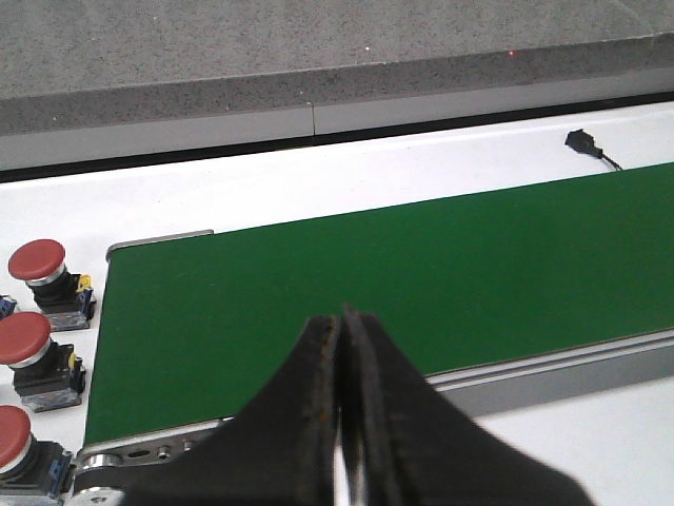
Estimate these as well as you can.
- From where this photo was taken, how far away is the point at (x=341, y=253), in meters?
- 0.382 m
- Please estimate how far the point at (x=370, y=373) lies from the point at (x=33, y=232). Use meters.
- 0.505 m
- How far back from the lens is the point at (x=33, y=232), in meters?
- 0.495 m
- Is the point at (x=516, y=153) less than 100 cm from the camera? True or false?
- true
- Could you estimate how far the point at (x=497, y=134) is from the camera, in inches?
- 23.5 in
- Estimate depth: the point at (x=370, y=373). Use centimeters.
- 8.6 cm
